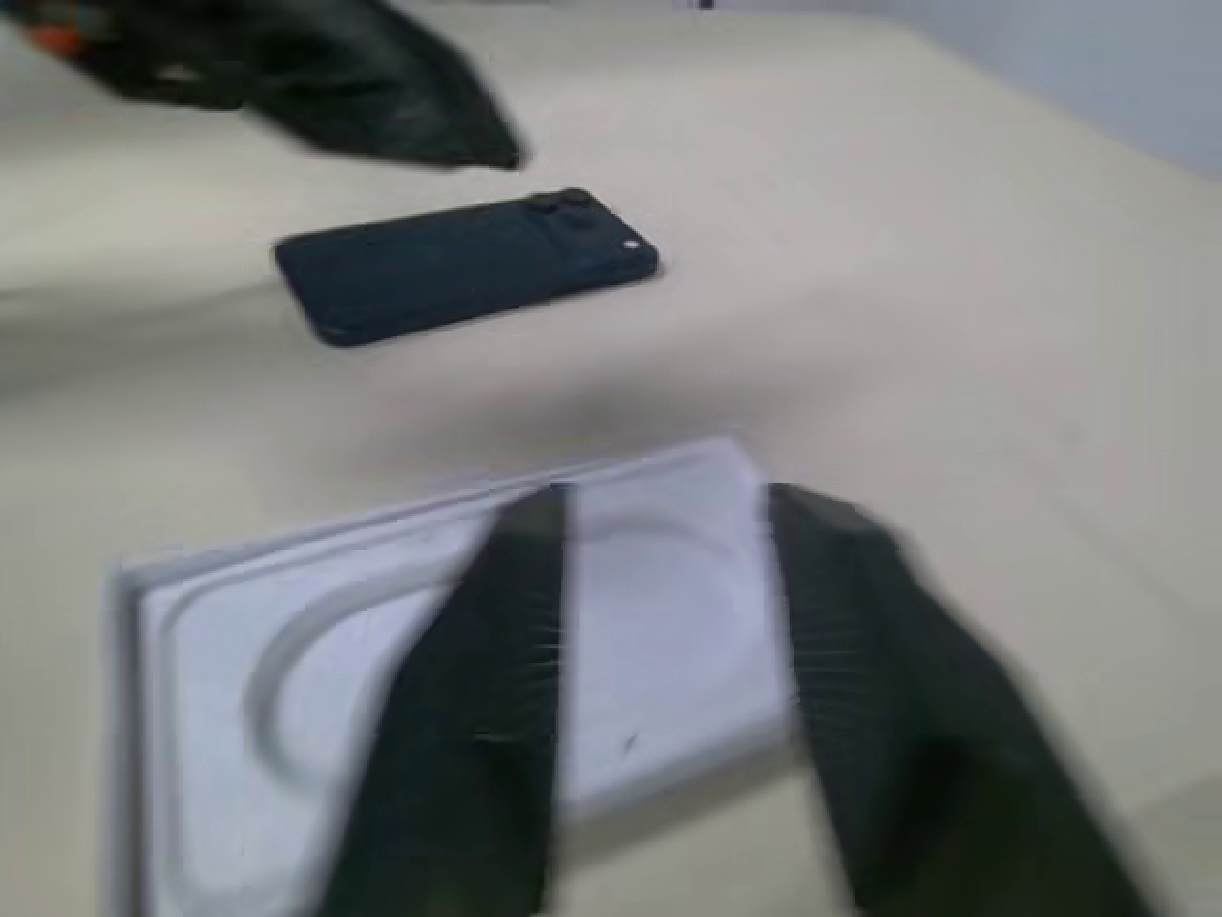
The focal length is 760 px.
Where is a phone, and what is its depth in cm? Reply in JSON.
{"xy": [375, 281], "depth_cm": 30.6}
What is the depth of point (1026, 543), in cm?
23.5
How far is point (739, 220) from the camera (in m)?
0.376
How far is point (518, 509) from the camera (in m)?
0.087
